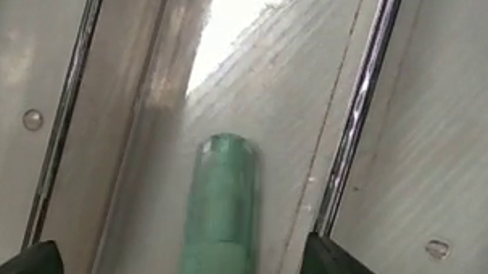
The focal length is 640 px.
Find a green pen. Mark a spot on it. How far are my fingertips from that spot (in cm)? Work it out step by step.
Where the fingertips would meet: pixel (182, 255), depth: about 14.9 cm
Green pen: pixel (213, 263), depth: about 22.6 cm
Forward = object depth - fingertip depth = 22.6 - 14.9 = 7.7 cm
Right of the fingertips: about 0.8 cm
Down from the fingertips: about 1.3 cm
Straight-line distance = sqrt(forward^2 + right^2 + down^2) = sqrt(7.7^2 + 0.8^2 + 1.3^2) = 7.8 cm
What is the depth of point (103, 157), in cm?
22.3
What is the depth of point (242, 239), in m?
0.226
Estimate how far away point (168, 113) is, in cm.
23.7
